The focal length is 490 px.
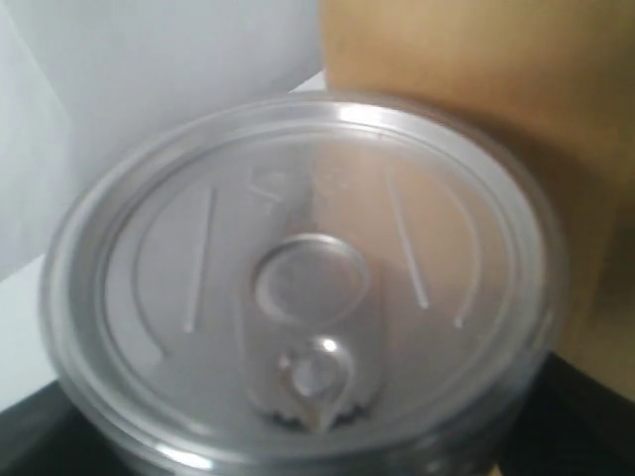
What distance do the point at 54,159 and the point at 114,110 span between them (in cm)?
7.5

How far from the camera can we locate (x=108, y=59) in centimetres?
47.5

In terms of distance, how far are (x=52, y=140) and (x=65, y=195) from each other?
59mm

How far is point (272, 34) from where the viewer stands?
1.951 ft

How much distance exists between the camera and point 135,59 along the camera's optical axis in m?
0.495

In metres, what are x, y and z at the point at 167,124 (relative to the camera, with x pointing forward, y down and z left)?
(0.544, -0.101, 0.167)

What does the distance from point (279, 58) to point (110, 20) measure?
21.0 centimetres

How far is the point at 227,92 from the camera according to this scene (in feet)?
1.898

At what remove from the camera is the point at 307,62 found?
648mm

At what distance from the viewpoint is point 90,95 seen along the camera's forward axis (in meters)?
0.475

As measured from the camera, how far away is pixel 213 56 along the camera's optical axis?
0.549 meters

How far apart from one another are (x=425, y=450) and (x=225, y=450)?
0.024 meters

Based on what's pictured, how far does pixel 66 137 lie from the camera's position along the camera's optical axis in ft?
1.550

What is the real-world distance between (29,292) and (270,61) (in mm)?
372

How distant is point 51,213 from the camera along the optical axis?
0.489 metres

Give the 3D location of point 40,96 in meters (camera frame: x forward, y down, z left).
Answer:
(0.442, -0.107, 0.248)

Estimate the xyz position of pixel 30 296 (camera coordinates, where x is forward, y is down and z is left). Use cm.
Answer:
(38.4, 6.2, 22.3)
